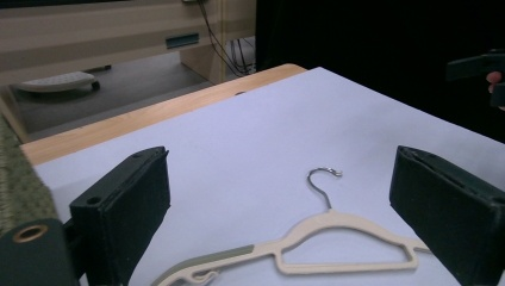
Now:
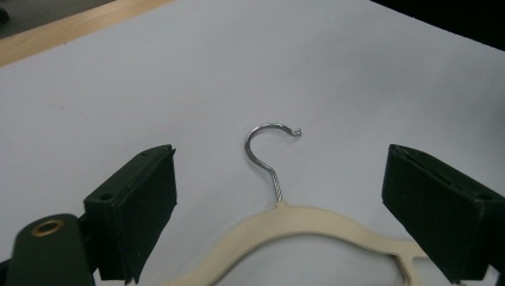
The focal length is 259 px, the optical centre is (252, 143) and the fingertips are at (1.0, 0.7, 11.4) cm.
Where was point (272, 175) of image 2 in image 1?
[325, 195]
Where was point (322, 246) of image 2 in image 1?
[357, 235]
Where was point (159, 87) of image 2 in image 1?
[251, 140]
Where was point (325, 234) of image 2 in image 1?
[359, 229]
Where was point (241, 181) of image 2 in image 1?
[305, 197]
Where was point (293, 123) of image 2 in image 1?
[337, 169]
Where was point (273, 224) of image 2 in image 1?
[327, 220]
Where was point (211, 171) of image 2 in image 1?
[286, 190]
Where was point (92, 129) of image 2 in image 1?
[214, 160]
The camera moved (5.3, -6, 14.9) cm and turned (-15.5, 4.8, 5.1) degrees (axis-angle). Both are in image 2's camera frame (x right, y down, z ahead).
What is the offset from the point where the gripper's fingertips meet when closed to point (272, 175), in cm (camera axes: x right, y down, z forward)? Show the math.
Same point in image 1: (325, 195)
Lens distortion: small
With the camera's turn undone = (325, 195) rotated by (15.5, -4.8, -5.1) degrees = (302, 118)
Shift in y = 118 − 175 = -57 px
Pixels from centre = 118 − 143 = -25 px
Depth = (focal length × move down − pixels from centre × move ahead) ÷ shift = (259 × (-6) − (-25) × 14.9) ÷ (-57) = (-1554 − (-372.5)) ÷ (-57) = -1181.5 ÷ (-57) = 20.7 cm
Right of the camera = (x − centre x) × depth ÷ focal length = (272 − 252) × 20.7 ÷ 259 = 1.6 cm
Down from the camera = (y − centre y) × depth ÷ focal length = (175 − 143) × 20.7 ÷ 259 = 2.6 cm
From the fingertips = (right, down, depth) − fingertips = (1.6, 2.6, 20.7) − (1.0, 0.7, 11.4) = (0.6, 1.9, 9.3) cm
Between the fingers? no
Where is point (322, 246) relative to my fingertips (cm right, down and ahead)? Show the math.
Same point in image 1: (357, 235)
Lens distortion: small
With the camera's turn undone = (357, 235) rotated by (15.5, -4.8, -5.1) degrees = (332, 152)
Shift in y = 152 − 246 = -94 px
Pixels from centre = 152 − 143 = 9 px
Depth = (focal length × move down − pixels from centre × move ahead) ÷ shift = (259 × (-6) − 9 × 14.9) ÷ (-94) = (-1554 − 134.1) ÷ (-94) = -1688.1 ÷ (-94) = 18.0 cm
Right of the camera = (x − centre x) × depth ÷ focal length = (322 − 252) × 18.0 ÷ 259 = 4.9 cm
Down from the camera = (y − centre y) × depth ÷ focal length = (246 − 143) × 18.0 ÷ 259 = 7.2 cm
From the fingertips = (right, down, depth) − fingertips = (4.9, 7.2, 18.0) − (1.0, 0.7, 11.4) = (3.9, 6.5, 6.6) cm
Between the fingers? no
